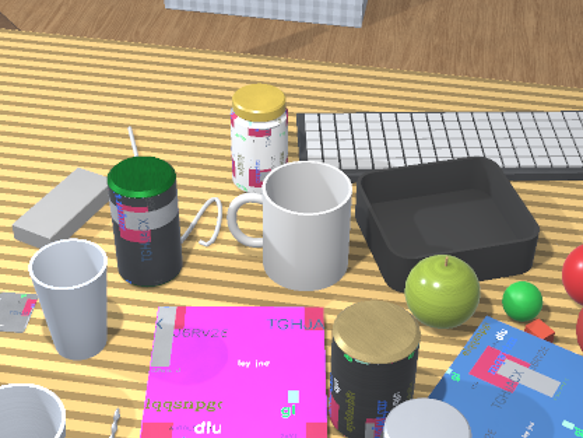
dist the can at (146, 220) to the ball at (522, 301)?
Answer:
Around 0.371 m
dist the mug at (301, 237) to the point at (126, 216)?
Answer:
Around 0.169 m
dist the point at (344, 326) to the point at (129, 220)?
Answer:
Around 0.259 m
